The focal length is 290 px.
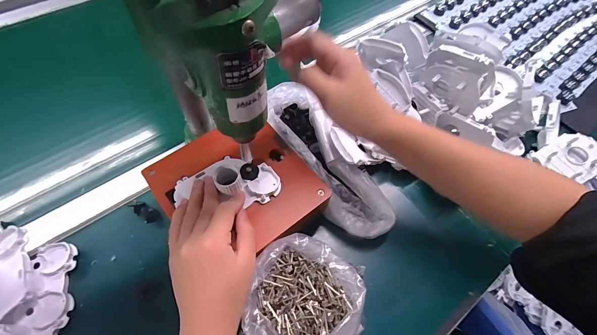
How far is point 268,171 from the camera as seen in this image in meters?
0.326

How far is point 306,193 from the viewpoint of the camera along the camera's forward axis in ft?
1.058

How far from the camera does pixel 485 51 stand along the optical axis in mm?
357

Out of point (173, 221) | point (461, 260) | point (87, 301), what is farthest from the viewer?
point (461, 260)

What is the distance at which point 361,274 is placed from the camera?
346 mm

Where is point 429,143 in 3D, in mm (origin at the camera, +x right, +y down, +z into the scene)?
(124, -23, 278)

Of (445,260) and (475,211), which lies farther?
(445,260)

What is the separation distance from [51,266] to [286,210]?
265mm

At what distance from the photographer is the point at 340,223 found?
352mm

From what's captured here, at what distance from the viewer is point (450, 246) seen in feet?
1.214

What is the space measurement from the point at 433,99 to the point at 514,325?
1.281 ft

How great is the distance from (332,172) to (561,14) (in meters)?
0.625

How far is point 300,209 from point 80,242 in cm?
25.9

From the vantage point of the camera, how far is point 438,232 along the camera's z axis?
37.9cm

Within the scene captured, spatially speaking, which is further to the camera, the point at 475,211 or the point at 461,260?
the point at 461,260

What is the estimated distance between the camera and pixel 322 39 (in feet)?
0.859

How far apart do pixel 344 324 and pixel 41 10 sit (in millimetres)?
686

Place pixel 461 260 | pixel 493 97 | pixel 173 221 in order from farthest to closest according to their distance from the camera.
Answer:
1. pixel 493 97
2. pixel 461 260
3. pixel 173 221

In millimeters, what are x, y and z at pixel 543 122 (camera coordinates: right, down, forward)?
(347, -64, 418)

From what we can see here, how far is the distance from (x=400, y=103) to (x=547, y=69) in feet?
1.083

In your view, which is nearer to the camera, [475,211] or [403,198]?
[475,211]

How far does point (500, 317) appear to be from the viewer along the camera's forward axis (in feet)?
1.580

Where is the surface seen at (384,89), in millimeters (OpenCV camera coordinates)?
(112, -102, 382)
